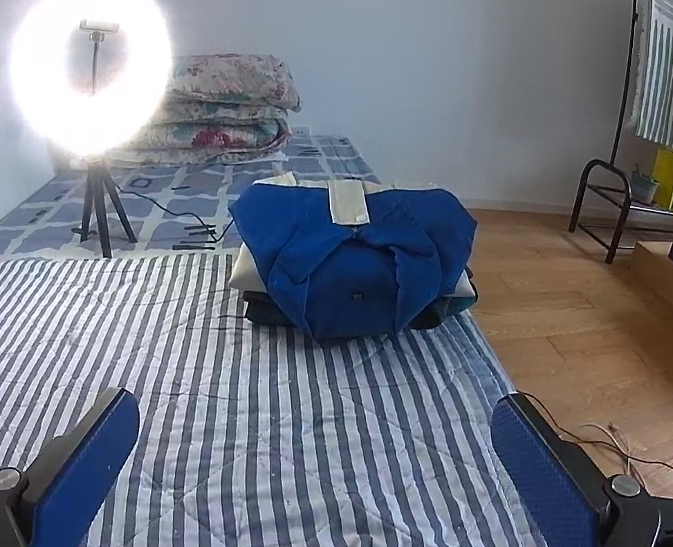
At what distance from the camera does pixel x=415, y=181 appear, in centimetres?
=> Roughly 210.8 centimetres
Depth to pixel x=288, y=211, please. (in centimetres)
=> Roughly 58.6 centimetres
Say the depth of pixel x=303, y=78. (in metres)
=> Roughly 1.744 metres
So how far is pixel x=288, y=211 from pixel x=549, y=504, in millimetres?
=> Roughly 537 millimetres
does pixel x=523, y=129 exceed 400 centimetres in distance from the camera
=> No
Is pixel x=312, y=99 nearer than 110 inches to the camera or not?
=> Yes
